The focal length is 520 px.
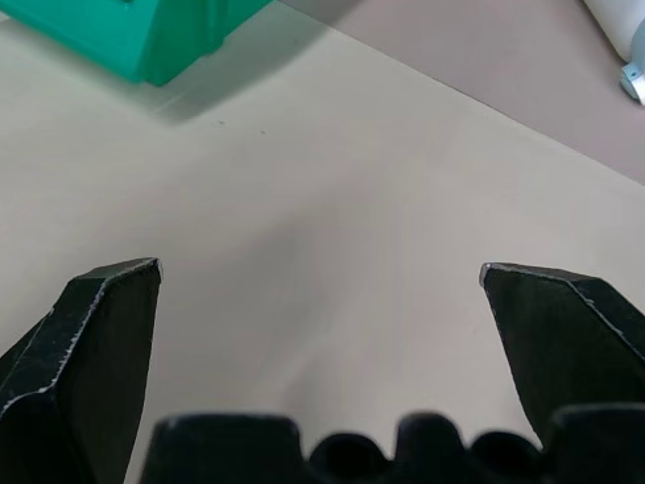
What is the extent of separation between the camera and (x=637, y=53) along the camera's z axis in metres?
0.26

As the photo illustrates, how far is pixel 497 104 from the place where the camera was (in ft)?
0.88

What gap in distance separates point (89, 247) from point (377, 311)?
0.11 meters

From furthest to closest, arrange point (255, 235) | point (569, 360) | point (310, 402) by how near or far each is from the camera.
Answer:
point (255, 235), point (310, 402), point (569, 360)

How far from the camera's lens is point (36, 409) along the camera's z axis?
2.10 inches

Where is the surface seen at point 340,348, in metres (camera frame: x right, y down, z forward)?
(0.006, 0.035, 0.172)

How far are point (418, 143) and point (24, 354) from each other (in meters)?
0.21

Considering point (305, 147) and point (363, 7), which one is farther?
point (363, 7)

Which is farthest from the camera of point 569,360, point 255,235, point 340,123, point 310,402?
point 340,123

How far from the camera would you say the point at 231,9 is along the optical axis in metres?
0.26

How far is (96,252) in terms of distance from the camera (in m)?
0.19

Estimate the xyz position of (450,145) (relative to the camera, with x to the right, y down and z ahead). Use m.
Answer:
(0.058, -0.044, 0.245)

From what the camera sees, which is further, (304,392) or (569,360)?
(304,392)

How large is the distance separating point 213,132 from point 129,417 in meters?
0.17

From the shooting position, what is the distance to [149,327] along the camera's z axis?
9.0 cm

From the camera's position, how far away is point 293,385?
0.533 feet

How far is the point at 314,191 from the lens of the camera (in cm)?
21.6

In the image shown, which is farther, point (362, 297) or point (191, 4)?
point (191, 4)

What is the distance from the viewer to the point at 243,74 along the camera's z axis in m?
0.26

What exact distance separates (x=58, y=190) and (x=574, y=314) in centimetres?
19.2

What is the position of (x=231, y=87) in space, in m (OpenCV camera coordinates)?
(-0.044, -0.074, 0.252)

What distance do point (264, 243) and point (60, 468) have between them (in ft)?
0.47

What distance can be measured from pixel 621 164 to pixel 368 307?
154mm
